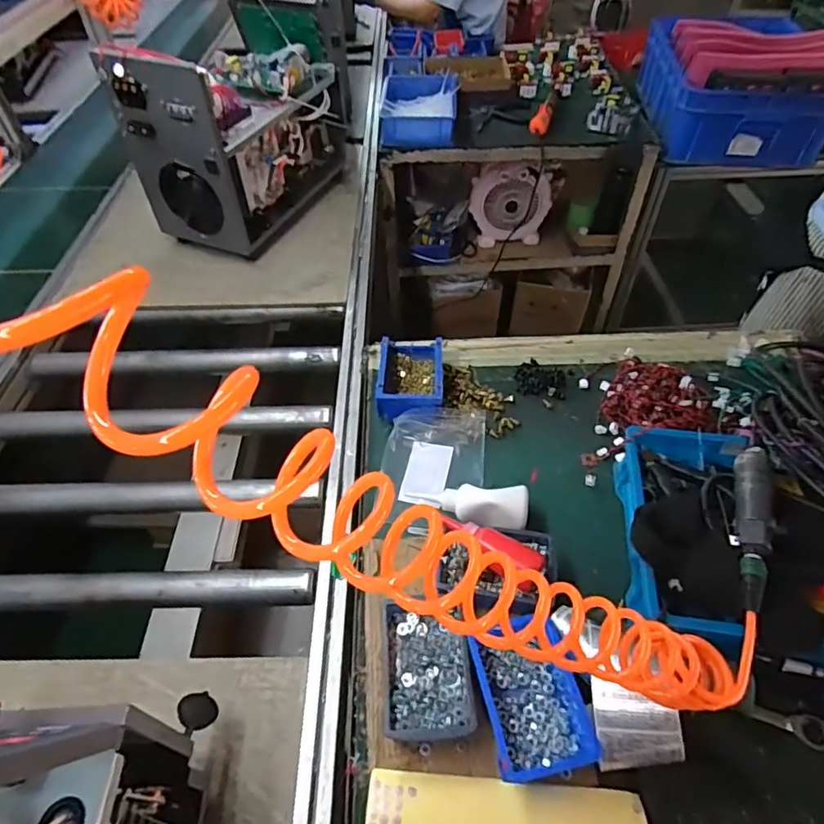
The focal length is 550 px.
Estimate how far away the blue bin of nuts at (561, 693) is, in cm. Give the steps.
Edges: (473, 639), (509, 782)
Physical size across the line of sight ~ 15.8 cm
Size in pixels = sqrt((509 - 473)**2 + (782 - 639)**2) = 147 px
Depth = focal length * physical size / size in pixels = 550 * 15.8 / 147 = 59.1 cm
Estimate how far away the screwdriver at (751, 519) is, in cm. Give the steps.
Edges: (753, 447), (753, 612)
Physical size across the line of sight ~ 18.8 cm
Size in pixels = 612 - 447 = 165 px
Depth = focal length * physical size / size in pixels = 550 * 18.8 / 165 = 62.7 cm
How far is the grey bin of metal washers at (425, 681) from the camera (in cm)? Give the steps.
Edges: (429, 617), (431, 743)
Physical size across the line of sight ~ 14.0 cm
Size in pixels = sqrt((431 - 429)**2 + (743 - 617)**2) = 126 px
Depth = focal length * physical size / size in pixels = 550 * 14.0 / 126 = 61.1 cm
